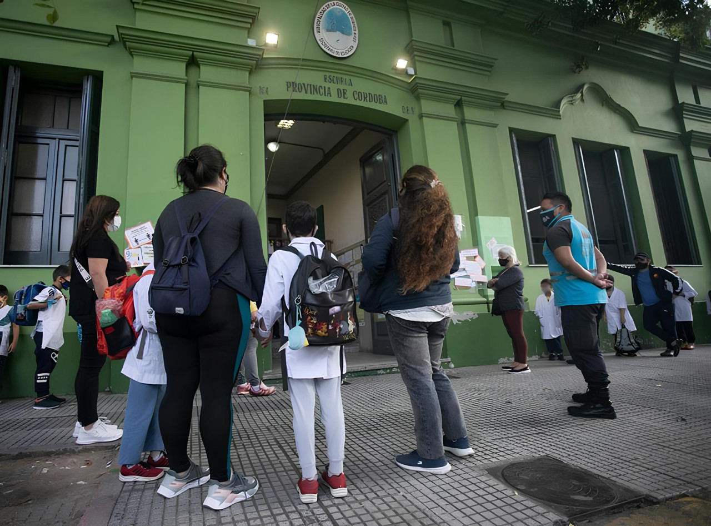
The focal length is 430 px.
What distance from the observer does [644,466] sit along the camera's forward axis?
2.38m

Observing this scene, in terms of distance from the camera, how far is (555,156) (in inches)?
331

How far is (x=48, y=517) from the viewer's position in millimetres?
2082

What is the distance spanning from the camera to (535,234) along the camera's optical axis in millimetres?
8031

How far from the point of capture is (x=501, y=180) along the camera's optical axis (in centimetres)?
747

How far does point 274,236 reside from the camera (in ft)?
41.6

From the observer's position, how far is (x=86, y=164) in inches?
215

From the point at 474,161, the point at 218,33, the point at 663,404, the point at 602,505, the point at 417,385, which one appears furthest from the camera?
the point at 474,161

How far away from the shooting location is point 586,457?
254 cm

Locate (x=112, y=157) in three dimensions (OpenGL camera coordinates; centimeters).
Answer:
(-312, 136, -547)

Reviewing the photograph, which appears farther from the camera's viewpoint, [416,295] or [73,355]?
[73,355]

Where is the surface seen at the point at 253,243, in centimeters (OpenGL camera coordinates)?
(-54, 10, -225)

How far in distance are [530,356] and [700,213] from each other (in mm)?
6098

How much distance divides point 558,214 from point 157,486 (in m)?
3.67

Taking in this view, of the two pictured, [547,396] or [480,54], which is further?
[480,54]

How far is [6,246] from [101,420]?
3.35 m

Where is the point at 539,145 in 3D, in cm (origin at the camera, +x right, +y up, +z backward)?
(375, 240, -870)

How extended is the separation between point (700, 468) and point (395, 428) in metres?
1.85

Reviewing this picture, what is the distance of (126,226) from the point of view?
5234mm

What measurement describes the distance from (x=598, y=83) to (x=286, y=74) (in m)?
7.04

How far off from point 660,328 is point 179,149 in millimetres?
8351

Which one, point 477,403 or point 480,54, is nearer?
point 477,403

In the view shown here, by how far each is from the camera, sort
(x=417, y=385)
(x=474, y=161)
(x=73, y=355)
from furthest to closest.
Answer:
(x=474, y=161) → (x=73, y=355) → (x=417, y=385)
